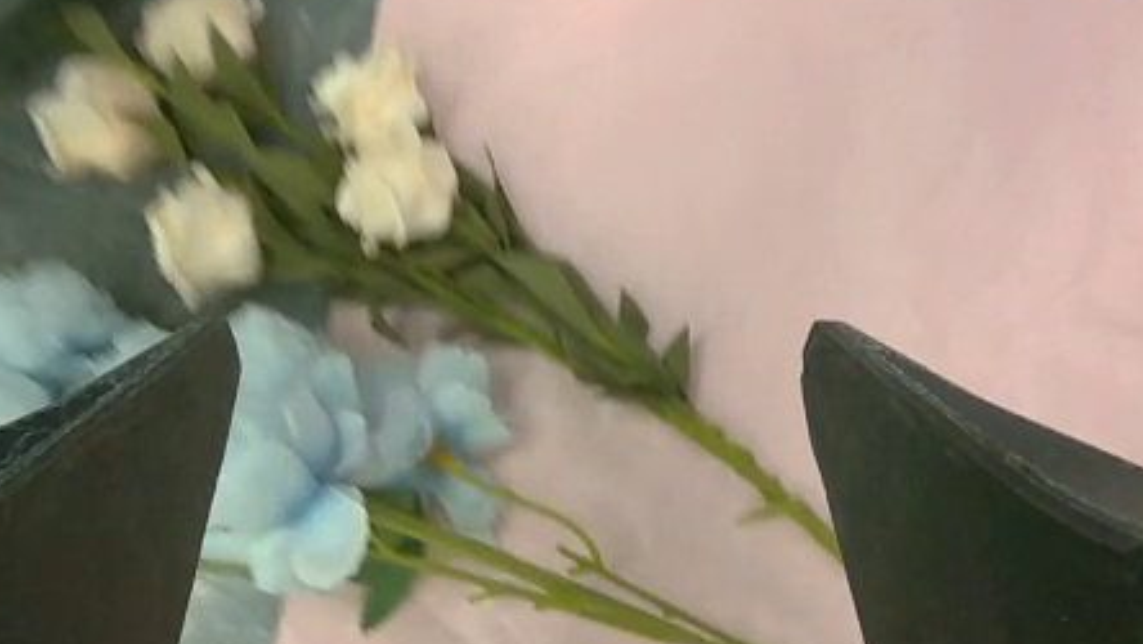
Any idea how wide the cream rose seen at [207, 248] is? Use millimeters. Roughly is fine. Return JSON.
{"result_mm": 35}
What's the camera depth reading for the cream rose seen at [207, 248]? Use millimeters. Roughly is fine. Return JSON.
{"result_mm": 351}
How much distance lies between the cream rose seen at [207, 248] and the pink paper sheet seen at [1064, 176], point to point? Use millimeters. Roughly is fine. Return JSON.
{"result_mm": 331}
